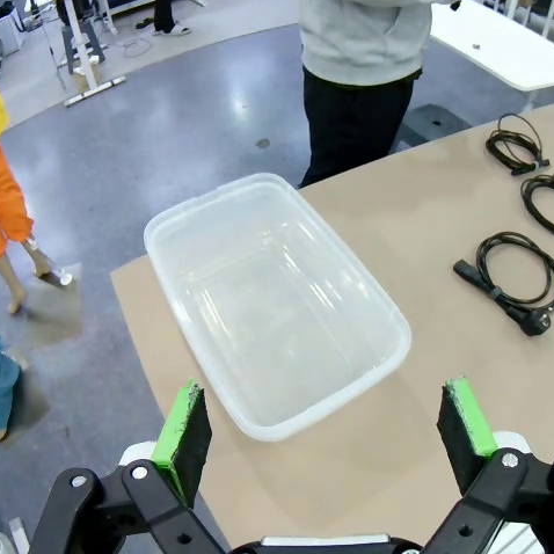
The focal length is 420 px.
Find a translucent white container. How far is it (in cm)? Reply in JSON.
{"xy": [293, 330], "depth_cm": 56.2}
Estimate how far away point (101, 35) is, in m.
3.24
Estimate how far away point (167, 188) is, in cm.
198.0
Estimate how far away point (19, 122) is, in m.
2.41
